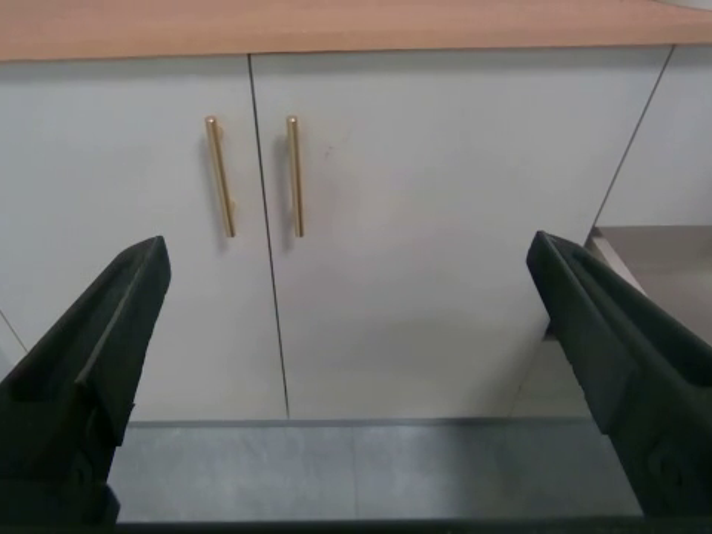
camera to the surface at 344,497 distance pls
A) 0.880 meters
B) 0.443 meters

A

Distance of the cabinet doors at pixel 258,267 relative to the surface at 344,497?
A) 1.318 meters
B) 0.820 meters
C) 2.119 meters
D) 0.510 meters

D

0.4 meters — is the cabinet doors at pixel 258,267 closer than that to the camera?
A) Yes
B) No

B

